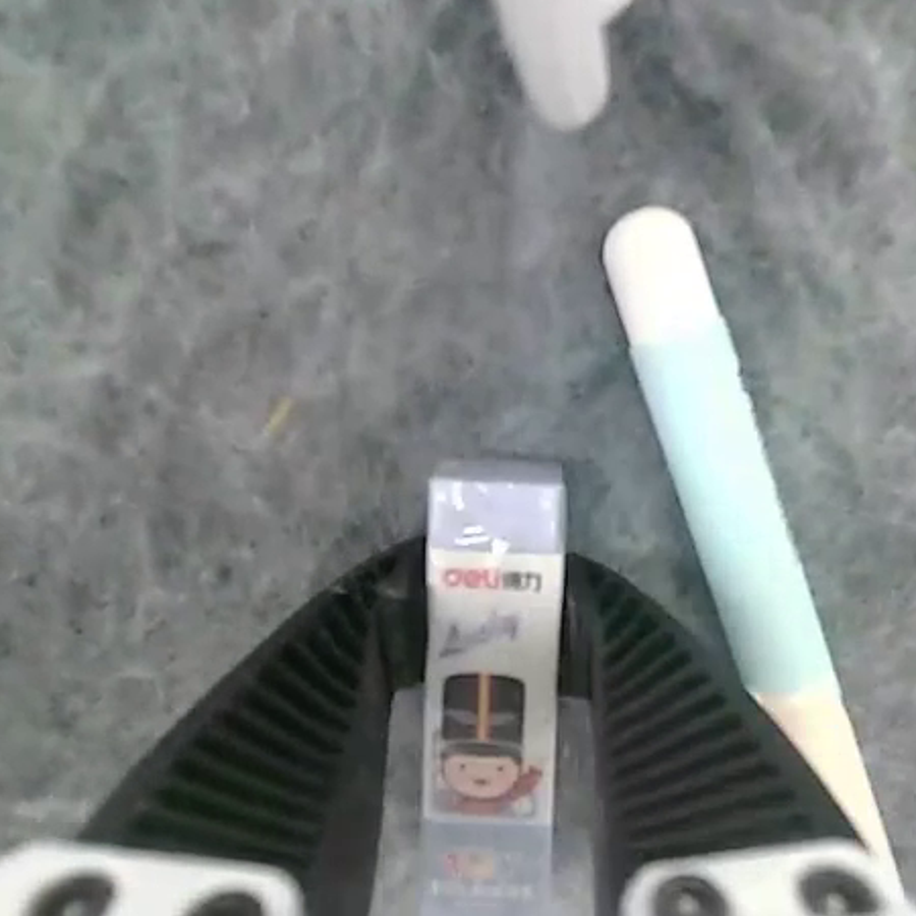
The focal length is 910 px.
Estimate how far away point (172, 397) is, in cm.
11.3
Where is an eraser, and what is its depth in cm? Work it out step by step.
Position in the image: (497, 668)
Opposite edges: (425, 689), (557, 692)
Size in the image = √((557 - 425)² + (692 - 689)²) = 132 px
Real size ≈ 1.6 cm
Distance = focal length × real size / size in the image = 910 × 1.6 / 132 = 11.0 cm
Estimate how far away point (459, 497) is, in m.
0.107
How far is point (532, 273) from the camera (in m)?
0.112
